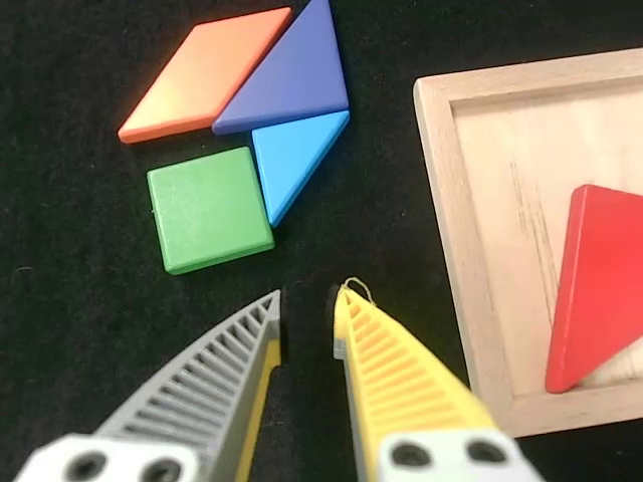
distance from camera to the spot at pixel 432,347	147 mm.
measured depth of the orange parallelogram located at 205,73	155 mm.
the green square located at 209,208 range from camera	144 mm.
line length the spot at pixel 363,161 to the spot at pixel 613,116	90 mm.
distance from camera to the light blue triangle located at 294,160	148 mm.
